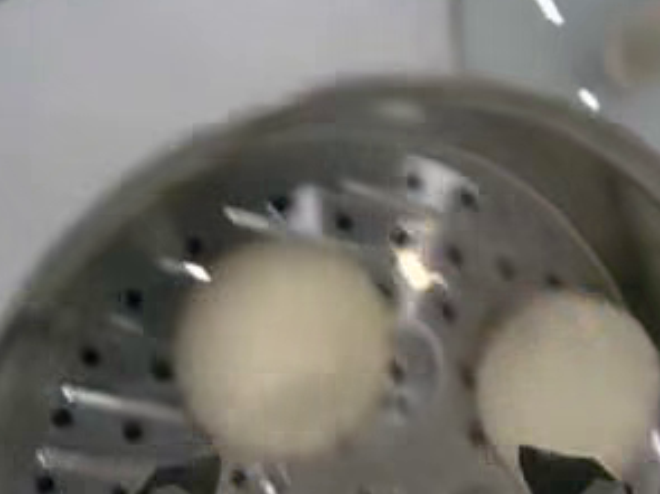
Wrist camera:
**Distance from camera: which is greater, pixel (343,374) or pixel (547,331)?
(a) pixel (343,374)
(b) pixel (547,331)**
(b) pixel (547,331)

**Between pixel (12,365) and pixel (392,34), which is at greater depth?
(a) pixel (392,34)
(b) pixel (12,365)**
(a) pixel (392,34)

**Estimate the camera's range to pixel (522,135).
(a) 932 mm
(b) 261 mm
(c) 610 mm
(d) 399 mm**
(b) 261 mm

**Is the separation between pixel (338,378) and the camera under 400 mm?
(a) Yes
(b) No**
(a) Yes

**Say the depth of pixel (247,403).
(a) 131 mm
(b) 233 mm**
(b) 233 mm

